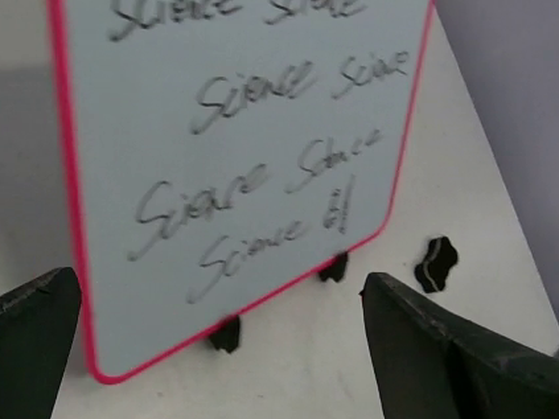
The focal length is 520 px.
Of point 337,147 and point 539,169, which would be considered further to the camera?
point 539,169

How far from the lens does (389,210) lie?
1.789ft

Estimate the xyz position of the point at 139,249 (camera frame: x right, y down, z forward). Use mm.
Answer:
(-83, 23, 300)

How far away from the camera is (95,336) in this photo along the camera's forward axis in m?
0.296

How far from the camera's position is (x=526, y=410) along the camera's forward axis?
0.217 feet

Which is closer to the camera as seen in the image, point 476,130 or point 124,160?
point 124,160

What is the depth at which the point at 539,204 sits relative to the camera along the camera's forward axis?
0.855 m

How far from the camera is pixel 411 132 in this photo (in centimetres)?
69.6

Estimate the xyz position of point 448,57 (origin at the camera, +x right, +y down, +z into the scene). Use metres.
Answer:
(0.259, -0.234, 0.827)

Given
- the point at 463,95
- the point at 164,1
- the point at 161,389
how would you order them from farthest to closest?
1. the point at 463,95
2. the point at 161,389
3. the point at 164,1

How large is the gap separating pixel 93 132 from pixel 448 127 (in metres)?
0.621

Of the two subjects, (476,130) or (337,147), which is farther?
(476,130)

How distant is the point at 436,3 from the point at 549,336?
556 mm

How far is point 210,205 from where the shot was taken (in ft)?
1.099

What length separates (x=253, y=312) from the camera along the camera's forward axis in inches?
17.51

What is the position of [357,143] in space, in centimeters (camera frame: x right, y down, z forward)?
(6.6, -5.6, 45.1)

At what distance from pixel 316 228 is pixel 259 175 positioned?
0.102 m

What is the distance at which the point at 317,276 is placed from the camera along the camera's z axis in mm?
509

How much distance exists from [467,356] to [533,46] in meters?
0.843

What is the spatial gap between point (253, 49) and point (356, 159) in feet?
0.564

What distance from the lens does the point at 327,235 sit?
1.522ft

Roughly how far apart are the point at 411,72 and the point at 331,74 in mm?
125

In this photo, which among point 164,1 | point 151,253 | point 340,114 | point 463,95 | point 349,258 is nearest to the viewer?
point 164,1
